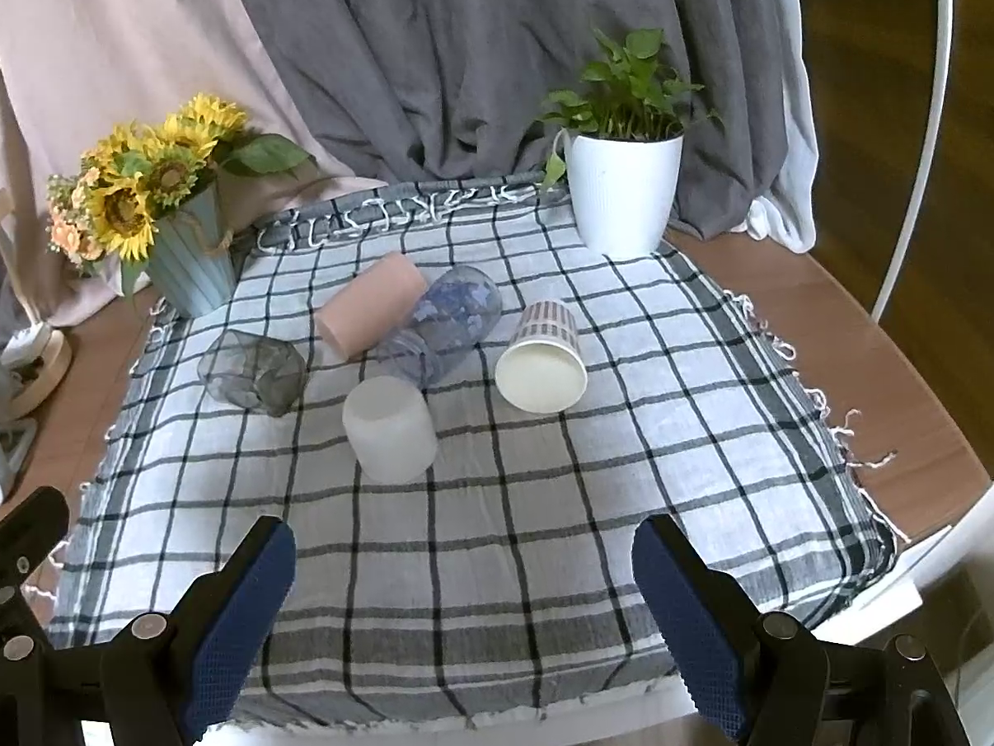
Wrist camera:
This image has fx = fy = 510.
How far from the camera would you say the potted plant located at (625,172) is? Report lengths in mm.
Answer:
Around 493 millimetres
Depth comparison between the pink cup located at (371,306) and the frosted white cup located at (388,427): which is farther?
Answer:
The pink cup
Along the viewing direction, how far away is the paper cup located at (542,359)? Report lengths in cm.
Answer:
Around 40.5 centimetres
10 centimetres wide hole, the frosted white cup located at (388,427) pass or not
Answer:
Yep
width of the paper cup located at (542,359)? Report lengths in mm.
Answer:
Around 71 millimetres
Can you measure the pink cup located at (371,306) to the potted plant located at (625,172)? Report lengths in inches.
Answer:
Around 11.9 inches
